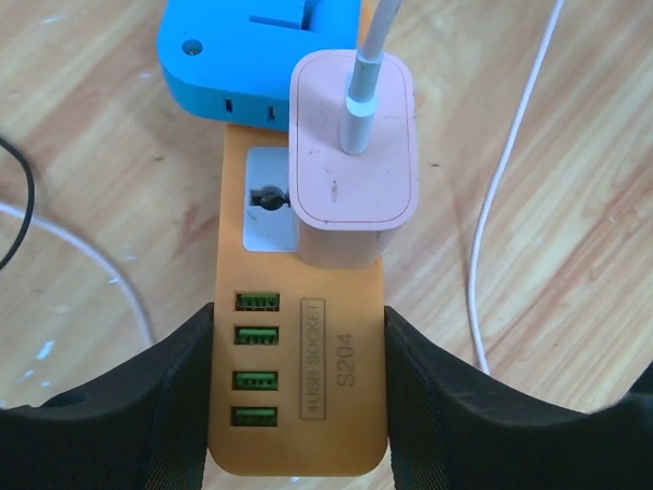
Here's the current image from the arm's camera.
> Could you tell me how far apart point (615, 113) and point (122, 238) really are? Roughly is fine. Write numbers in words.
Twenty-three centimetres.
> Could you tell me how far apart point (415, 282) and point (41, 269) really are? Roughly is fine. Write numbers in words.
Fifteen centimetres.
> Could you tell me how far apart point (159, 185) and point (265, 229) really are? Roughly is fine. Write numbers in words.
Seven centimetres.
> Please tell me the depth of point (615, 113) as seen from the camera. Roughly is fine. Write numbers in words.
Twenty-two centimetres.
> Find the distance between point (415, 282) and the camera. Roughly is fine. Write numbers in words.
Twenty-one centimetres.
